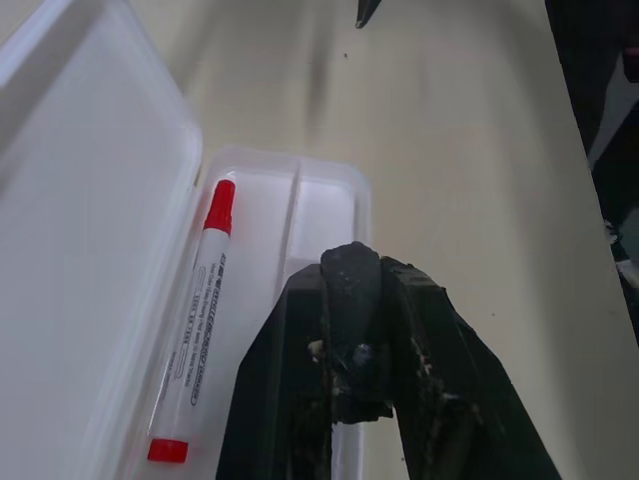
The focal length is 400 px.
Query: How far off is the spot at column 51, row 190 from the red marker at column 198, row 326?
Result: 0.074m
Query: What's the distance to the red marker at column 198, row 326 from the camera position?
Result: 0.162m
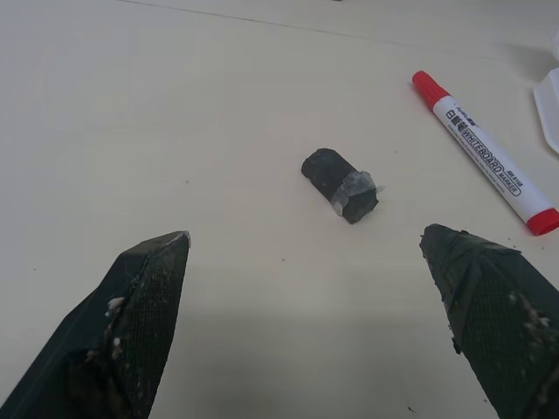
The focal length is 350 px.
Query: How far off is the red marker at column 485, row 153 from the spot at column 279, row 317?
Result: 0.151m
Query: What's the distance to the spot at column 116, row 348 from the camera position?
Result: 0.059m
